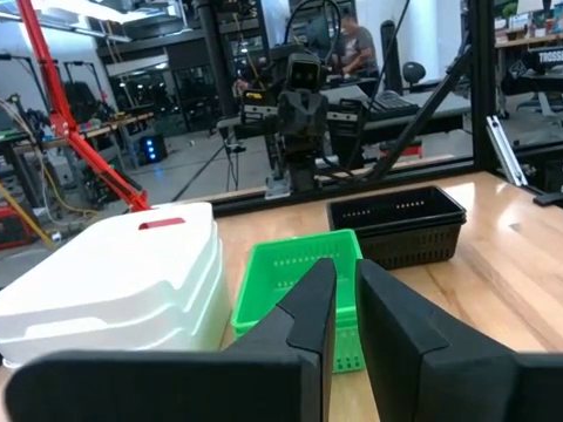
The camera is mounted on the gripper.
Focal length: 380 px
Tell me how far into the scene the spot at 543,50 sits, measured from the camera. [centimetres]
About 73.2 cm.

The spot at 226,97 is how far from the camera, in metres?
About 1.200 m.

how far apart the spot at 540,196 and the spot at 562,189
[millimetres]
About 247 mm.

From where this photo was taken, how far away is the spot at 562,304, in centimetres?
About 34.6 cm.

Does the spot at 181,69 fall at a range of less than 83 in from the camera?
No.

